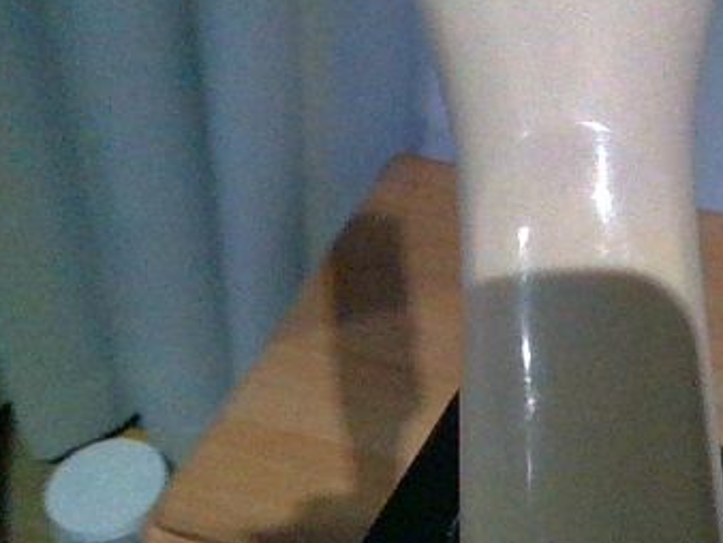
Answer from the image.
Q: Checking: how far is the spot at (516, 514) from my camera right now? (in m) Answer in a sentence.
A: In camera coordinates, the spot at (516, 514) has a depth of 0.07m.
Q: distance from the spot at (437, 471) to the brush at (565, 24)? (in m) Answer in a sentence.
A: The actual distance between the spot at (437, 471) and the brush at (565, 24) is close to 0.04m.
Q: Give me the depth of the brush at (565, 24). (in m) Answer in a sentence.
A: From the viewpoint of this photo, the brush at (565, 24) is 0.08m away.
Q: Do you think the spot at (557, 127) or the spot at (255, 311) is closer to the camera? Answer in a sentence.
A: Of the spot at (255, 311) and the spot at (557, 127), the one nearer the lens is the spot at (557, 127).
Q: What depth would a depth sensor at the camera report for the spot at (606, 535)? (in m) Tell me briefly.
A: The depth at the spot at (606, 535) is 0.07m.
Q: please estimate depth for the spot at (437, 471)
(in m) Tell me briefly.
A: From the lens, the spot at (437, 471) is about 0.08m away.
Q: Would you say the spot at (644, 152) lies more than 0.05m from where the camera is?
A: yes
